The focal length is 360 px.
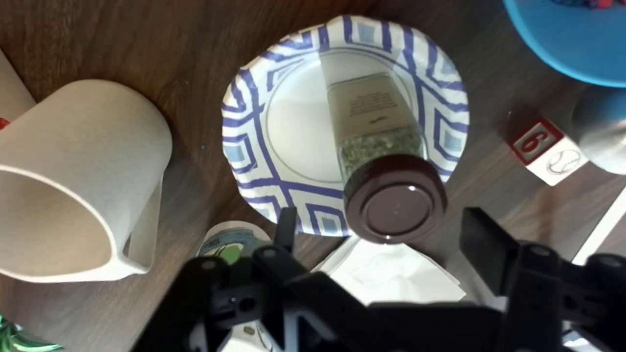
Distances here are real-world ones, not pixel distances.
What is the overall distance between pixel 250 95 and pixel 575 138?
20.8 centimetres

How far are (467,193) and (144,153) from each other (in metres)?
0.242

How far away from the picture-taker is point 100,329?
1.385ft

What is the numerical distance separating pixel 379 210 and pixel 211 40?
14.4 centimetres

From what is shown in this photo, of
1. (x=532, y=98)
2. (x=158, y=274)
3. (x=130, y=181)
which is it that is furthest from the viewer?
(x=158, y=274)

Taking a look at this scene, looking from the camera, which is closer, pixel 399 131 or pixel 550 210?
pixel 399 131

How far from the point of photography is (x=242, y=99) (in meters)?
0.195

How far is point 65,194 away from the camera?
0.234m

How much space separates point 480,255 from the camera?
0.476ft

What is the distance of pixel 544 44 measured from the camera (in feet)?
0.556

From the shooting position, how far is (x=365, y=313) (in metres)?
0.085

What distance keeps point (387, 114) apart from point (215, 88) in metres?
0.116

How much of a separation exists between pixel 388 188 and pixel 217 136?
0.149m

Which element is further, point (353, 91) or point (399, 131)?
point (353, 91)

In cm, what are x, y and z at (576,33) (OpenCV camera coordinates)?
(13.3, -7.4, 18.3)

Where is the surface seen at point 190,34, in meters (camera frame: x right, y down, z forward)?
(-0.075, -0.086, 0.214)

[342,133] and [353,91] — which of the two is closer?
[342,133]

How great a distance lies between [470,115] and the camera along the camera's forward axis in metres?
0.250

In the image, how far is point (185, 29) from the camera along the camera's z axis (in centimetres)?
21.2

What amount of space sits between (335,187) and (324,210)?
0.78 inches

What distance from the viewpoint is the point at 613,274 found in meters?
0.106

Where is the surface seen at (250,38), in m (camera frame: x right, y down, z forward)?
(-0.039, -0.084, 0.216)

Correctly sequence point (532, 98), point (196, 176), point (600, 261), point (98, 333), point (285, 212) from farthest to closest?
1. point (98, 333)
2. point (196, 176)
3. point (532, 98)
4. point (285, 212)
5. point (600, 261)
